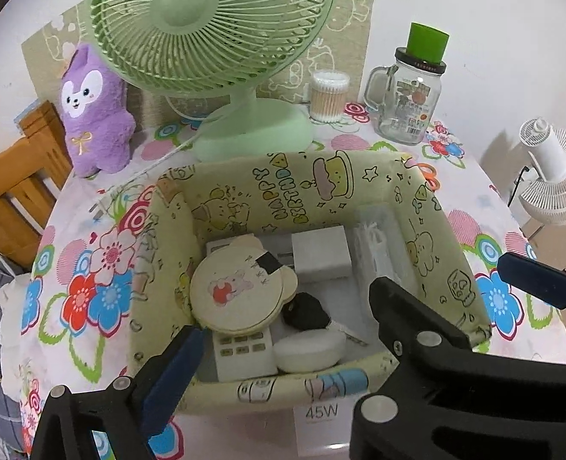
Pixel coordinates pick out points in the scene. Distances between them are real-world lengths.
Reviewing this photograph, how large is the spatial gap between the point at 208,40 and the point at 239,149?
0.552 feet

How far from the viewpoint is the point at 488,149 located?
1.817 ft

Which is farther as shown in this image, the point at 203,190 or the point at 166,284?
the point at 203,190

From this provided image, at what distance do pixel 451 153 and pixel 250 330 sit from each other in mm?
397

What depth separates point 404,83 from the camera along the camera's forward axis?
281mm

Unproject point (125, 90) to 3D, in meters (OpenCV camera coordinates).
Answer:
(-0.234, -0.208, 0.295)

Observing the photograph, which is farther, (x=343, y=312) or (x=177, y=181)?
(x=343, y=312)

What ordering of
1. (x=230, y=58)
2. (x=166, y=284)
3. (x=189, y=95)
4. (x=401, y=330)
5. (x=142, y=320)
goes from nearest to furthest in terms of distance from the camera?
(x=401, y=330), (x=142, y=320), (x=166, y=284), (x=230, y=58), (x=189, y=95)

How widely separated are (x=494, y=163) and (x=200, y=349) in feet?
2.914

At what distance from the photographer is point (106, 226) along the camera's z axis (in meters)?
0.278

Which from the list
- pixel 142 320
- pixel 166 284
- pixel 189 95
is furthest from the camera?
pixel 189 95

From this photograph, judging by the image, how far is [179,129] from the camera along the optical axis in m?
0.390

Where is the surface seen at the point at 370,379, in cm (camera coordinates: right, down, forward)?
(3.7, 6.4, 9.5)

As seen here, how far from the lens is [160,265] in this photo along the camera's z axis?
5.95 inches

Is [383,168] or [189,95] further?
[189,95]

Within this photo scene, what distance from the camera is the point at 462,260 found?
0.129 m

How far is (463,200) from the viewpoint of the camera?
0.288m

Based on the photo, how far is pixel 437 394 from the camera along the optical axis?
43 millimetres

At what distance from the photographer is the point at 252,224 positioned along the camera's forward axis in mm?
226

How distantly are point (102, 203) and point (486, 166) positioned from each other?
0.933 meters

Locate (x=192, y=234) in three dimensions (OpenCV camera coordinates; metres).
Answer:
(-0.075, 0.003, 0.210)

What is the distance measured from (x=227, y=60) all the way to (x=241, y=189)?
110 millimetres

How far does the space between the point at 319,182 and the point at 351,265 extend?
0.226ft
